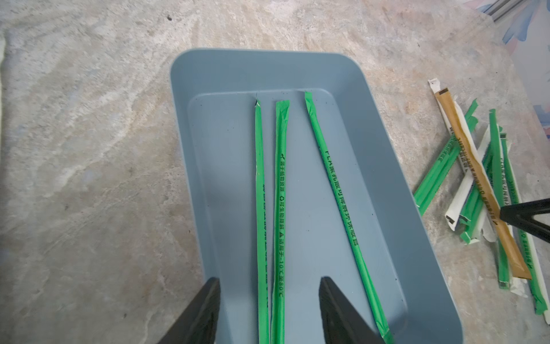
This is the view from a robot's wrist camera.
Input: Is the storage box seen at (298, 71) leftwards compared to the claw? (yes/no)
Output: no
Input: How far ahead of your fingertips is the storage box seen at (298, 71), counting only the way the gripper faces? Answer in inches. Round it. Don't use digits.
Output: six inches
